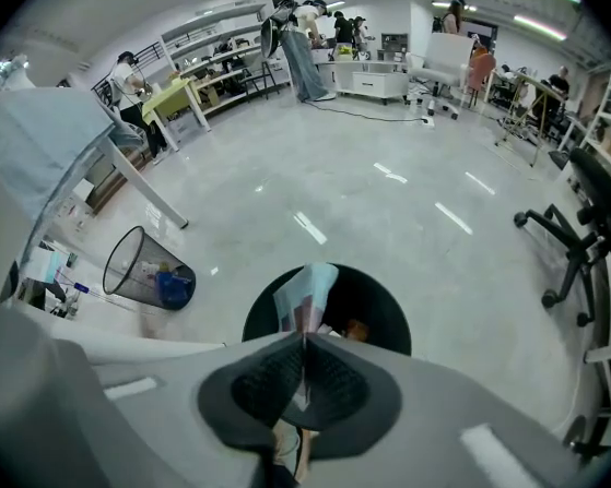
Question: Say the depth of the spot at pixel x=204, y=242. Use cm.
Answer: approx. 67.8 centimeters

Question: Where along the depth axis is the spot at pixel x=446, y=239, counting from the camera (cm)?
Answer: approx. 48.4 centimeters

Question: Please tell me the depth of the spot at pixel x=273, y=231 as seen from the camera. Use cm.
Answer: approx. 63.1 centimeters

